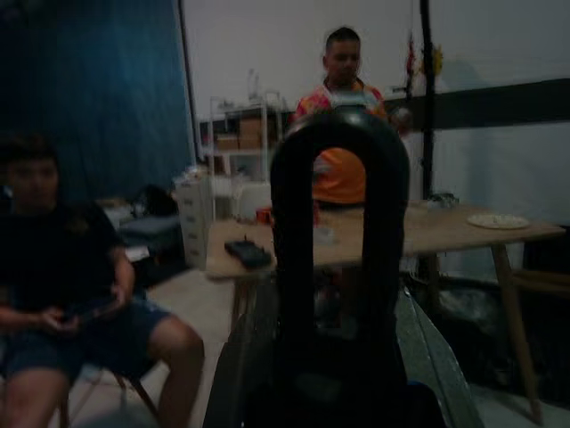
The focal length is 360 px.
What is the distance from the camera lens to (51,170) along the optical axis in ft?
3.394

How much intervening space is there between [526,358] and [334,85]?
1.196m

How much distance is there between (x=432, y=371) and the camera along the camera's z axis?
6.9 cm

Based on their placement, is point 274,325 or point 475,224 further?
point 475,224

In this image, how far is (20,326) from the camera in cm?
100.9

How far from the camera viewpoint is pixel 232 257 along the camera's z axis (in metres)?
1.064

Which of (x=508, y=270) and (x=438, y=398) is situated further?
(x=508, y=270)

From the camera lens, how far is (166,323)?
1.059 m

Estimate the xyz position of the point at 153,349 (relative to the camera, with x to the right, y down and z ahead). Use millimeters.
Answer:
(-376, 381, 1025)

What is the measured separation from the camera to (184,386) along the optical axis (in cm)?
102.3

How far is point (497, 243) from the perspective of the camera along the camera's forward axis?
105.8cm

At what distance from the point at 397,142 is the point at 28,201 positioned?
1.213m

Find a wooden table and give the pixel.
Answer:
[445, 234]

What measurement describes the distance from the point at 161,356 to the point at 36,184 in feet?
1.938

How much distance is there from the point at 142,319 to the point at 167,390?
0.216 meters

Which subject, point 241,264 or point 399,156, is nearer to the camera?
point 399,156

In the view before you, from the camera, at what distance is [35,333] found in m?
1.032

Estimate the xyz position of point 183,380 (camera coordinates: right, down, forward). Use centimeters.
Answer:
(-29.1, 46.7, 101.9)
